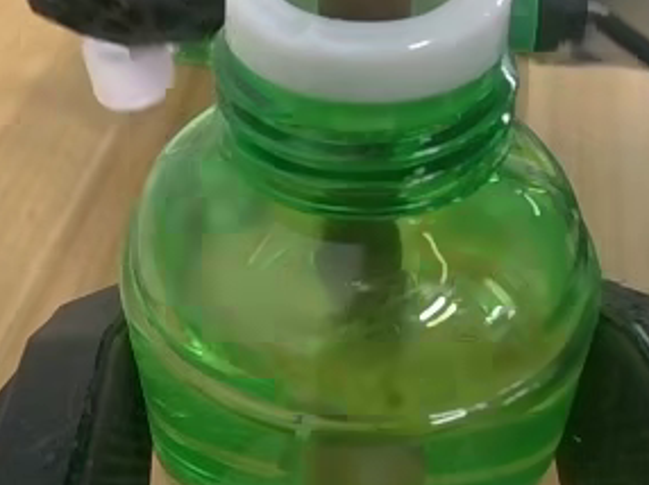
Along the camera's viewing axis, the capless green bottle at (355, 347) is 70 mm out.
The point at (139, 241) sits 78 mm from the camera.
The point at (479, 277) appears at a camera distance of 71 mm.
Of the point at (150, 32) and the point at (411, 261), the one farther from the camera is the point at (150, 32).
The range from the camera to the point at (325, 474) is 76 mm.
